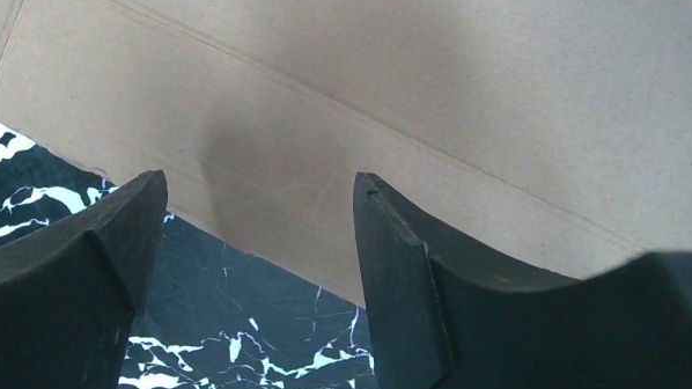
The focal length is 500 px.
From the lens, the cardboard at (459, 17) is about 0.15 m away.
Compared with the jaws, the cardboard at (459, 17) is off to the right.
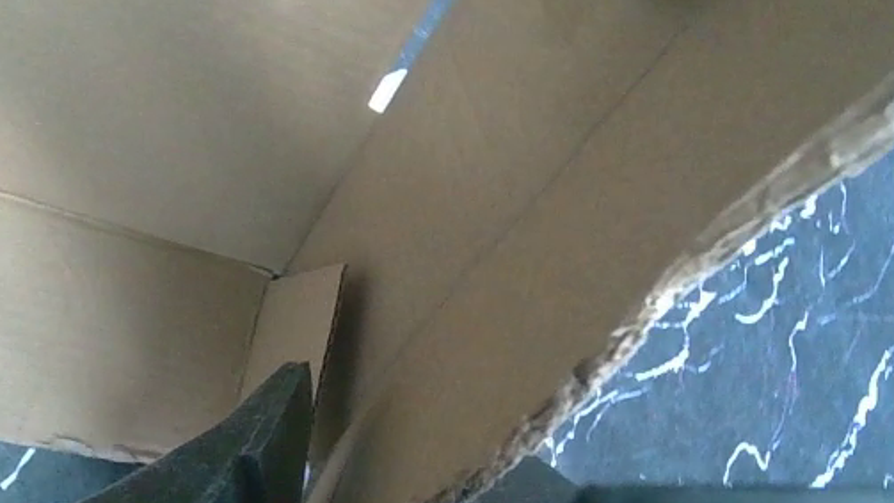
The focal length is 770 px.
From the lens, the box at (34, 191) is about 0.19 m away.
Compared with the jaws, the box is off to the left.
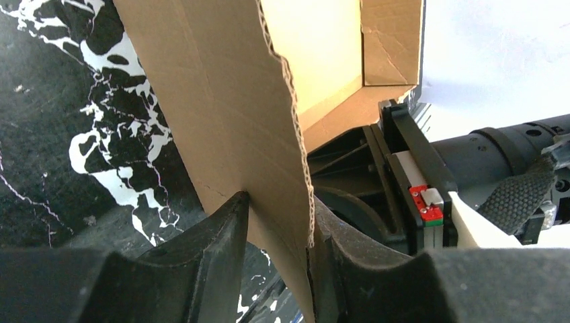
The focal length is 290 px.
From the lens, the box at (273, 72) is about 0.08 m away.
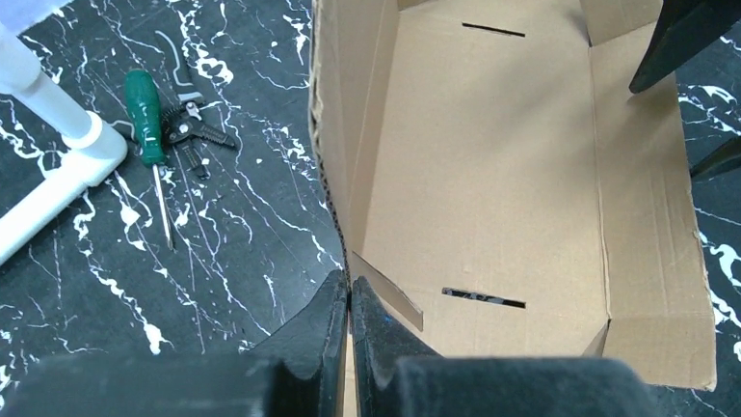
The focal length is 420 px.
From the lens, the slit at (449, 291) is about 0.30 m away.
